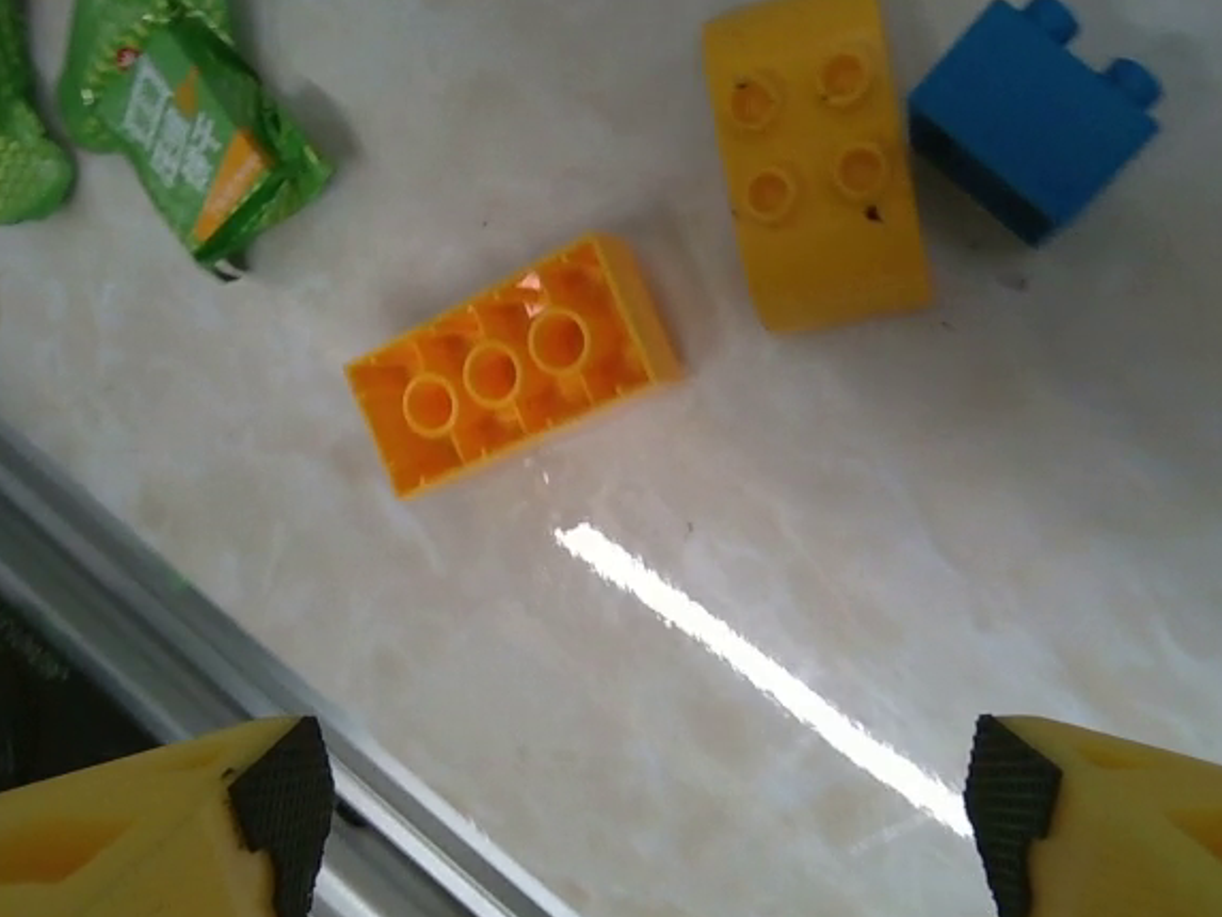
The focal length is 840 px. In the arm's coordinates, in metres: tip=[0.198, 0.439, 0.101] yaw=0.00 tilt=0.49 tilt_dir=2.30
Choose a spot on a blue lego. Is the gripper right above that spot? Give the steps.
Blue lego: pixel (1026, 129)
Spot straight below the gripper: (790, 574)
Error right in the picture ≈ 0.040 m
Error up in the picture ≈ 0.079 m
Picture right, in the arm's axes = (cos(yaw), sin(yaw)) = (cos(0.00), sin(0.00)) = (1.000, 0.000)
Picture up, in the arm's axes = (-sin(yaw), cos(yaw)) = (0.000, 1.000)
Move = error right × picture right + error up × picture up = 0.040 × (1.000, 0.000) + 0.079 × (0.000, 1.000) = (0.040, 0.079) m
New position = tip + move = (0.198, 0.439) + (0.040, 0.079) = (0.238, 0.518) m
Distance to move = √(0.040² + 0.079²) = 0.089 m
Lined up (within 0.02 m)? 0.089 ≥ 0.02, so no
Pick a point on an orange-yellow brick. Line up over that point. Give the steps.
Orange-yellow brick: pixel (800, 75)
Spot straight below the gripper: (790, 574)
Error right in the picture ≈ 0.004 m
Error up in the picture ≈ 0.094 m
Picture right, in the arm's axes = (cos(yaw), sin(yaw)) = (cos(0.00), sin(0.00)) = (1.000, 0.000)
Picture up, in the arm's axes = (-sin(yaw), cos(yaw)) = (0.000, 1.000)
Move = error right × picture right + error up × picture up = 0.004 × (1.000, 0.000) + 0.094 × (0.000, 1.000) = (0.004, 0.094) m
New position = tip + move = (0.198, 0.439) + (0.004, 0.094) = (0.202, 0.533) m
Distance to move = √(0.004² + 0.094²) = 0.094 m
Lined up already (within 0.02 m)? 0.094 ≥ 0.02, so no
